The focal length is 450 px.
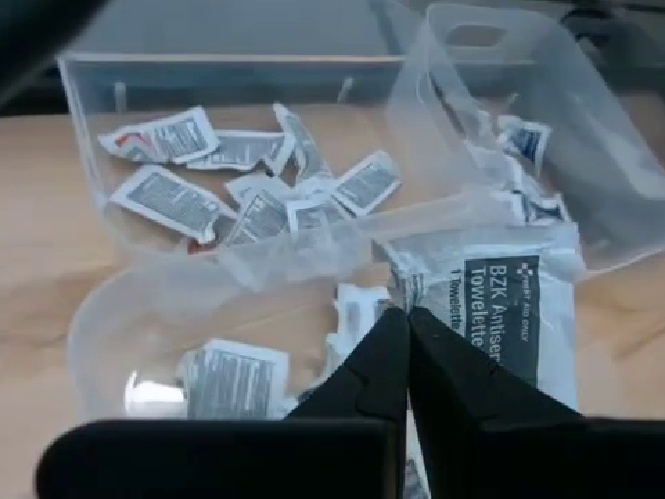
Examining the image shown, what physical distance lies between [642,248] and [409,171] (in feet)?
0.568

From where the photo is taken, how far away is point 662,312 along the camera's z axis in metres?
0.348

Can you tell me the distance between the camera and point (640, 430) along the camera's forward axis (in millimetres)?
33

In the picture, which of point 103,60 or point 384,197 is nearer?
point 103,60

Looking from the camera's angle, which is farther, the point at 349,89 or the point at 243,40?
the point at 349,89

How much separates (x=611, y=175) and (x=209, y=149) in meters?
0.286

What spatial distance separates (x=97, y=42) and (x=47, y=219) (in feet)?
0.311

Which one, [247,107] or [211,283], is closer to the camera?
[211,283]

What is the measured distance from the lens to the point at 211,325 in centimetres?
23.0

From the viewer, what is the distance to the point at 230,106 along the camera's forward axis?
0.289 metres

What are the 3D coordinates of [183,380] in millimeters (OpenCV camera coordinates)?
(-67, 59, 208)

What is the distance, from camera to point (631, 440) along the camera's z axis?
3.3 centimetres

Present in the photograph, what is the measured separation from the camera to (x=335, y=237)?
268 millimetres

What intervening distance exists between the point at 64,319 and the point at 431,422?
0.191 meters

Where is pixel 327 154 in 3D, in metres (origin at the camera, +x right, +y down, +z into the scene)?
(-0.003, -0.063, 0.302)

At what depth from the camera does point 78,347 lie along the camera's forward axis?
0.682ft

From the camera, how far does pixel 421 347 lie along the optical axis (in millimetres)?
84
